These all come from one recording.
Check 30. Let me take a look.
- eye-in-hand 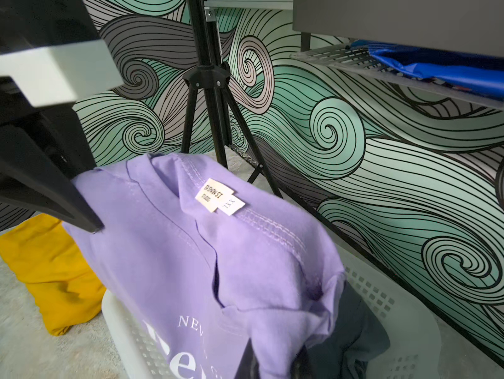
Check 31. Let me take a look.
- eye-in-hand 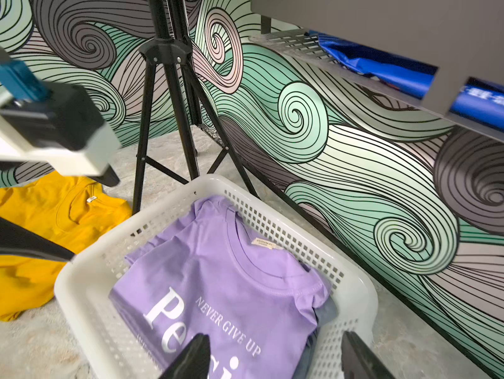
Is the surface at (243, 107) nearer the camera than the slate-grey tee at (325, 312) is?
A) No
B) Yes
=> A
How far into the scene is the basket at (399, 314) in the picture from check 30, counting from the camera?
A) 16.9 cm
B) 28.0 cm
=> B
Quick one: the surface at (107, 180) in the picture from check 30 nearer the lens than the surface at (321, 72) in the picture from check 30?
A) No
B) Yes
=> B
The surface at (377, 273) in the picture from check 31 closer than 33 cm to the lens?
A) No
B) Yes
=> A
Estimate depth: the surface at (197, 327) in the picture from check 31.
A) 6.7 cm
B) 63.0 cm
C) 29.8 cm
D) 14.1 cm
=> C
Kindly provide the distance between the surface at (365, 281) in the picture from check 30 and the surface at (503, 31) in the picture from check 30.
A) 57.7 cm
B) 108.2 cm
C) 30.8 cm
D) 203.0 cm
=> C
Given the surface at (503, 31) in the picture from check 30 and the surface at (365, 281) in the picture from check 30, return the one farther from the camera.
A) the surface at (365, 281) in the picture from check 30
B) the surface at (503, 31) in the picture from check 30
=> A
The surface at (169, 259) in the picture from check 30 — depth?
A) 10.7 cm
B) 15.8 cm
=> B
